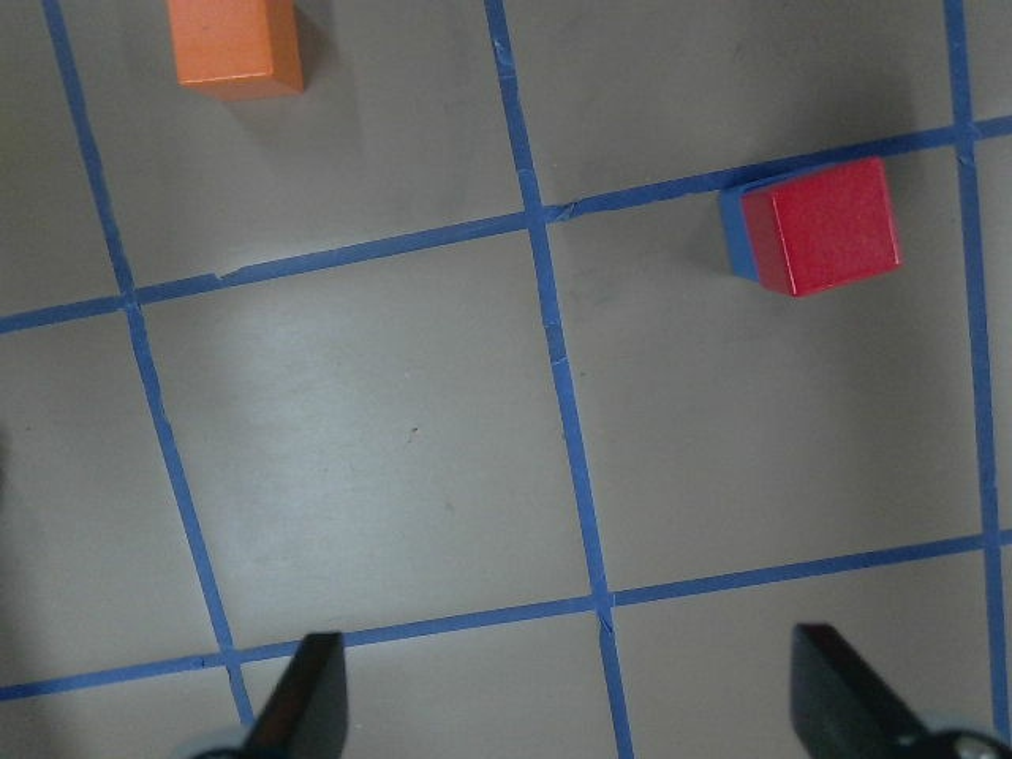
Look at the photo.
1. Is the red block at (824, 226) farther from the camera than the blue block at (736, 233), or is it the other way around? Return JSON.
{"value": "blue block"}
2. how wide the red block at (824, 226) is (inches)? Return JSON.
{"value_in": 2.4}
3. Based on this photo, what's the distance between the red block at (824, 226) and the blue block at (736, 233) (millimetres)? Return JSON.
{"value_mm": 73}
